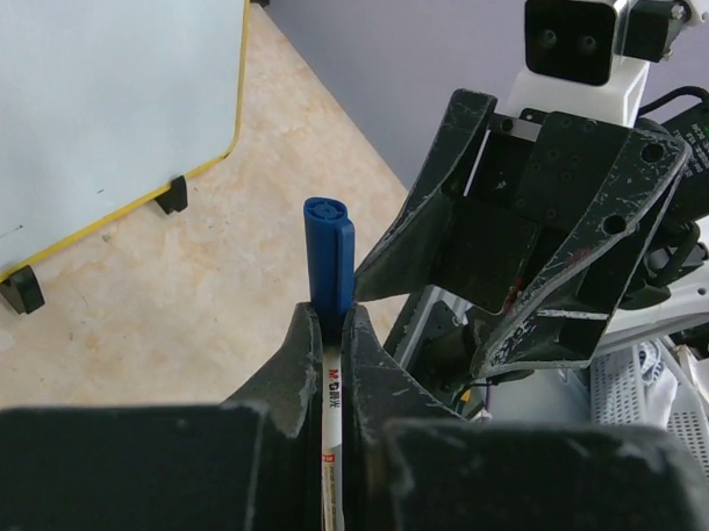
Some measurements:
- which is deeper the blue marker cap or the whiteboard
Use a full sentence.
- Comparing the blue marker cap with the whiteboard, the object at greater depth is the whiteboard.
- Find the true width of the blue marker cap. Use a full sentence.
- To fit around the blue marker cap, the fingers should spread 1.2 cm.
- Quick question, how long is the blue marker cap? Use a full sentence.
- The overall length of the blue marker cap works out to 4.0 cm.
